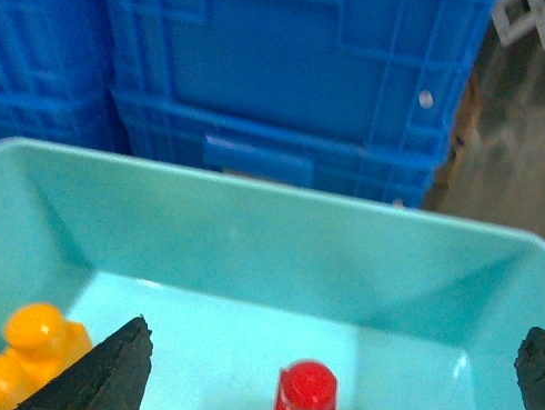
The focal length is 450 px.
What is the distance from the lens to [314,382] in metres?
0.204

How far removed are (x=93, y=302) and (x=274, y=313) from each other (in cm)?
12.2

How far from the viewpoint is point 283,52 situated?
355 mm

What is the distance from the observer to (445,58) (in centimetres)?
32.4

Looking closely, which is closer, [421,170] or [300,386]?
[300,386]

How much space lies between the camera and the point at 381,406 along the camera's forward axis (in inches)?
10.03

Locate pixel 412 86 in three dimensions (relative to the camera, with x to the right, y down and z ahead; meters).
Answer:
(0.107, -0.091, 0.341)

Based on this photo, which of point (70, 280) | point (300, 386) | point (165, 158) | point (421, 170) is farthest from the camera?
point (165, 158)

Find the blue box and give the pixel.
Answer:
[254,69]

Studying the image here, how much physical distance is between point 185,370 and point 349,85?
9.54 inches

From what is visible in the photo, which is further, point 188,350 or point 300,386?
point 188,350

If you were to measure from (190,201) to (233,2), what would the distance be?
0.167m

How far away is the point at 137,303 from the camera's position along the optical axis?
0.302 m

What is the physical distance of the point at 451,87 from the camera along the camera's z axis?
1.121ft

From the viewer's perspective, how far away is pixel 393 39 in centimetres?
32.2

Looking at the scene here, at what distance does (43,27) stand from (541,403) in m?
0.408

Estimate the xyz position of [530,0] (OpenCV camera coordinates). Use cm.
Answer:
(61.7, -49.0, 106.5)

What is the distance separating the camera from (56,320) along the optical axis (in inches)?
8.82
